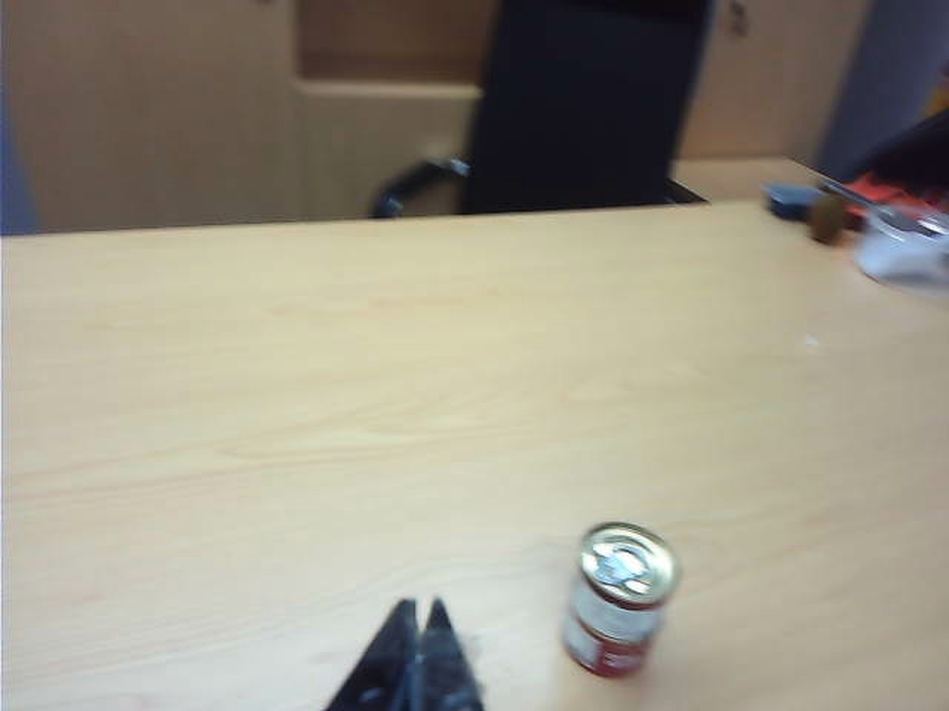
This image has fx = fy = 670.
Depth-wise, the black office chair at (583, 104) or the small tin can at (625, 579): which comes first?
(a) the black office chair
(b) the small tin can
b

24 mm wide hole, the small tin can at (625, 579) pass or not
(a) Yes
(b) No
b

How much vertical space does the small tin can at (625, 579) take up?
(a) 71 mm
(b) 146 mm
a

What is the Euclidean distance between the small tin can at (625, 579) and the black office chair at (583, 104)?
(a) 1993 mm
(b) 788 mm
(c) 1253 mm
c

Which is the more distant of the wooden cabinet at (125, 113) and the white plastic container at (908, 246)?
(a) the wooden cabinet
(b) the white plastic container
a

